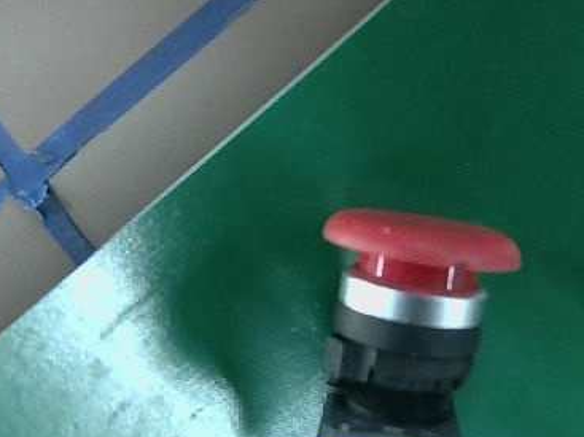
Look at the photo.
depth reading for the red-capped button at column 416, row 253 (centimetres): 14.1
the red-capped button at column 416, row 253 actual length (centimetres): 4.1
